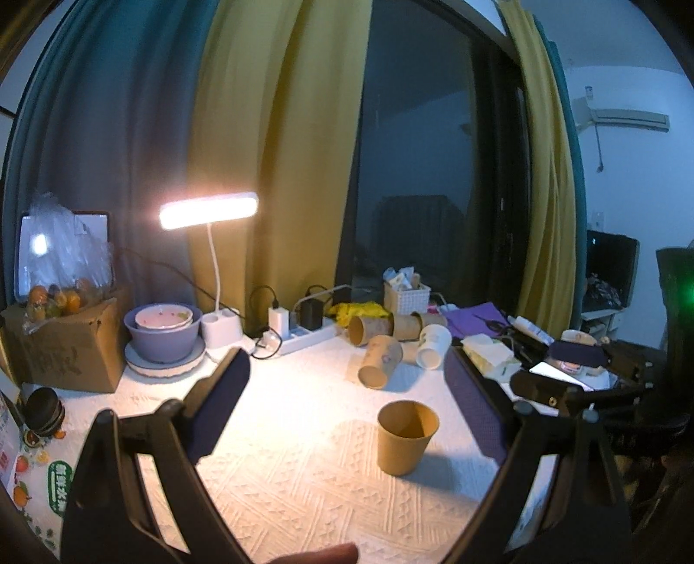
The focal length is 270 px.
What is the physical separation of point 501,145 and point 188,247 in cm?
128.4

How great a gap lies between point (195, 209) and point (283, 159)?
9.43 inches

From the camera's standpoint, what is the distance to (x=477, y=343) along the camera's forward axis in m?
0.472

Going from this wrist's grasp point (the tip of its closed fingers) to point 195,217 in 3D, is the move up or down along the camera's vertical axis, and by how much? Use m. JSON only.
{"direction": "up", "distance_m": 0.127}

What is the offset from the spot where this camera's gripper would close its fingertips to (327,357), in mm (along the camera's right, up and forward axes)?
(-37, -125, 404)

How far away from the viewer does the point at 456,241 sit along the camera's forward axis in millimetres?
1085

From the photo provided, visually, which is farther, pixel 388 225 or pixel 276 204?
pixel 388 225

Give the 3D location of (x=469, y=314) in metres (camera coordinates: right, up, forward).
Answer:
(0.344, -0.093, 0.679)

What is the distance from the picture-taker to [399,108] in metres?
0.825

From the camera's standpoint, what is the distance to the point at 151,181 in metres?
0.402

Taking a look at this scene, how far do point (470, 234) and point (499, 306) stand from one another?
377mm

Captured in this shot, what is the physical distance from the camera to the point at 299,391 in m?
0.410

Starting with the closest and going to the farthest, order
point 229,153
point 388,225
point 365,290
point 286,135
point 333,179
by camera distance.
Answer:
point 229,153, point 286,135, point 333,179, point 365,290, point 388,225

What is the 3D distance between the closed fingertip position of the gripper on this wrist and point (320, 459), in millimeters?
234

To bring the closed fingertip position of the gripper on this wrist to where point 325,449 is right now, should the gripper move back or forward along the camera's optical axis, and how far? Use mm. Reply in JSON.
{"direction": "forward", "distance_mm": 159}

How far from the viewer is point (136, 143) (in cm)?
37.1

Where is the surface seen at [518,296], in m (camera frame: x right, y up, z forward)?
(0.792, -0.070, 1.028)

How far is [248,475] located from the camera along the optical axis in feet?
0.749

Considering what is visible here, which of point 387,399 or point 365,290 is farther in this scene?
point 365,290

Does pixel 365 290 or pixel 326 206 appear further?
pixel 365 290

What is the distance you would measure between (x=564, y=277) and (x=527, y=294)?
20.7cm

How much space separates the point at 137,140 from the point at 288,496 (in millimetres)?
665

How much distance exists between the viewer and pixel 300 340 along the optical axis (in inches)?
21.94

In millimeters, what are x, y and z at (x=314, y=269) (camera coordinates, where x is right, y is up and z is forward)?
(-73, 27, 619)

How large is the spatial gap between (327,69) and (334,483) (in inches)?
28.76

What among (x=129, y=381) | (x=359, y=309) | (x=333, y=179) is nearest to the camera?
(x=129, y=381)

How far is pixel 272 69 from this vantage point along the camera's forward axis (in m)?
0.412
